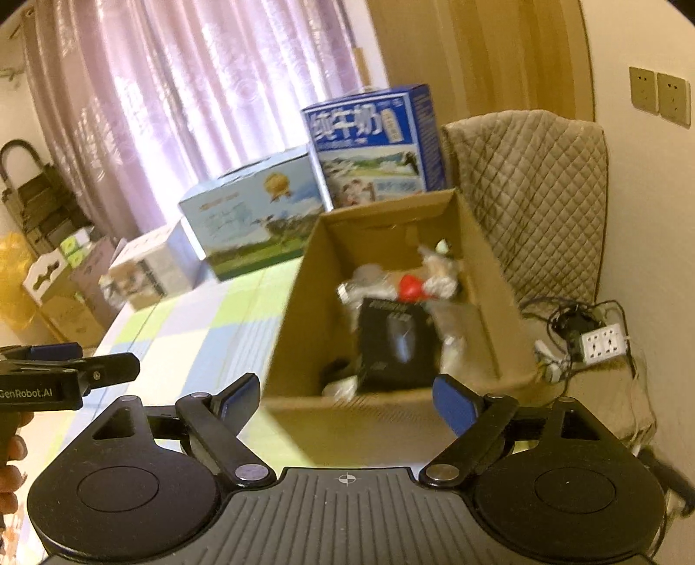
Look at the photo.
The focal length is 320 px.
Is the distance from the camera to pixel (246, 245) smaller than the distance from the camera to pixel (306, 322)?
[A] Yes
[B] No
[B]
i need the depth for pixel (279, 327)
[A] 49.1 cm
[B] 30.3 cm
[B]
Say the depth of pixel (78, 234).
[A] 173.2 cm
[B] 79.2 cm
[C] 117.1 cm
[C]
I want the one farther from the camera, pixel (474, 368) or pixel (564, 98).
[A] pixel (564, 98)
[B] pixel (474, 368)
[A]
How far does the camera sit from pixel (381, 35)?
[A] 46.3 cm
[B] 74.7 cm
[C] 28.7 cm
[A]
How far is it from pixel (381, 35) over to pixel (564, 98)?
[A] 183.7 cm
[B] 43.0 cm
[C] 379.8 cm
[D] 88.9 cm
[B]
